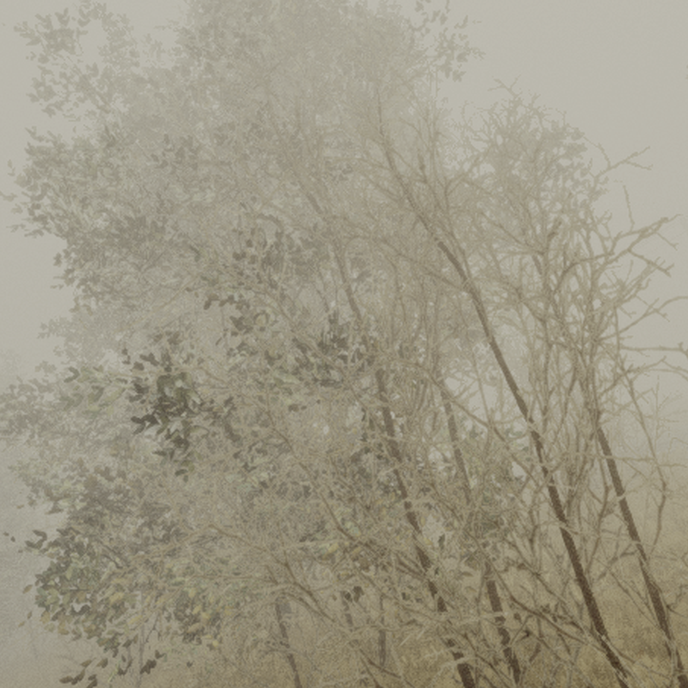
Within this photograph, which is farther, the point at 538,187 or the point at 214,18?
the point at 214,18

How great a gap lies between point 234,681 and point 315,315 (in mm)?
7532

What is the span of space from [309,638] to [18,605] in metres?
22.0

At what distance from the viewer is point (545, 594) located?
9.54 m

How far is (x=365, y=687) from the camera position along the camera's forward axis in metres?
8.42

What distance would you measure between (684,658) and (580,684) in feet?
4.97

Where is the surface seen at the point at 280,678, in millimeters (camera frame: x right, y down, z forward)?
(-1142, 6298, 9864)

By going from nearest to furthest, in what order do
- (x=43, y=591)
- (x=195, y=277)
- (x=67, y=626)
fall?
(x=195, y=277), (x=43, y=591), (x=67, y=626)

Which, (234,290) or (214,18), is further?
(214,18)

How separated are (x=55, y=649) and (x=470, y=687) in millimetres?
25893

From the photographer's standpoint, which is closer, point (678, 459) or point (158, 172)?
point (158, 172)

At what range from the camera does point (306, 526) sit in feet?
33.2

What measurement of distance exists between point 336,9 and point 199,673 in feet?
48.6

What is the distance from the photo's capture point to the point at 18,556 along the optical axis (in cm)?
2414

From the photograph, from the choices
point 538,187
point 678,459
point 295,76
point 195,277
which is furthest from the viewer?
point 678,459

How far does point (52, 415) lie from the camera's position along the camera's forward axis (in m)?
11.6

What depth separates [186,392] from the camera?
6428 mm

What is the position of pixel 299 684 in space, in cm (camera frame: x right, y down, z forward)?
(-70, 586, 899)

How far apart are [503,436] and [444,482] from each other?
2.49 ft

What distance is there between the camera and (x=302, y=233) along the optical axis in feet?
40.0

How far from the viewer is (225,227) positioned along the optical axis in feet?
30.8

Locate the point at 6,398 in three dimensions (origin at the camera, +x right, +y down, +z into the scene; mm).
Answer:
(-7876, 1200, 12343)

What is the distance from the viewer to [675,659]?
3.37 metres
